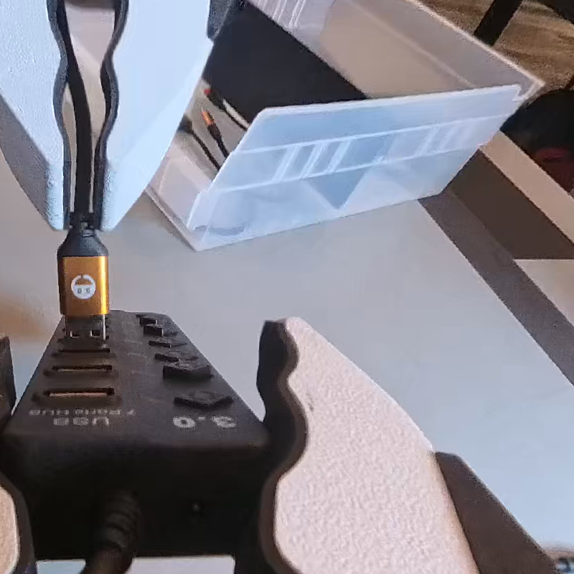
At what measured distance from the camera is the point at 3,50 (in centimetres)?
14.0

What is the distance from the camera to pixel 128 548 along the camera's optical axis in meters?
0.080

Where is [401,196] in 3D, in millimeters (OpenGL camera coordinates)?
(81, 66, -513)

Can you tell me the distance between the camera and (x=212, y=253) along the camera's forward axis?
38.3 cm

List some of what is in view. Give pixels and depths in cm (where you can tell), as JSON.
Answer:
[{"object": "black hub", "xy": [125, 429], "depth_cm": 8.9}, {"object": "orange-plugged cable", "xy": [83, 283]}]

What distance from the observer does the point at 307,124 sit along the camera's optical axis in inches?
13.50

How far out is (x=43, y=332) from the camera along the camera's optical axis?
0.279 m

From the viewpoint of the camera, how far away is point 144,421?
0.310ft

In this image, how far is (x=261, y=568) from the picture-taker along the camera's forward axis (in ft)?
0.236

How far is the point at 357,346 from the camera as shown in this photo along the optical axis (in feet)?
1.219
